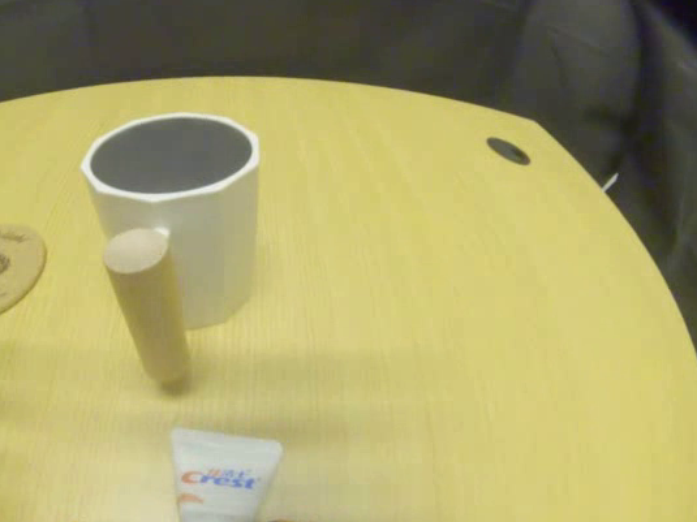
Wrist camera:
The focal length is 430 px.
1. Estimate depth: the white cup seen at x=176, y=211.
about 5.9 inches
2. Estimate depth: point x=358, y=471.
about 6.9 inches
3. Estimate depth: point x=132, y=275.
about 4.5 inches
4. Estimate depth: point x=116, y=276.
about 4.5 inches
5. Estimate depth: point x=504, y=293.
about 11.2 inches
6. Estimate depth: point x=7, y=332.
about 7.0 inches
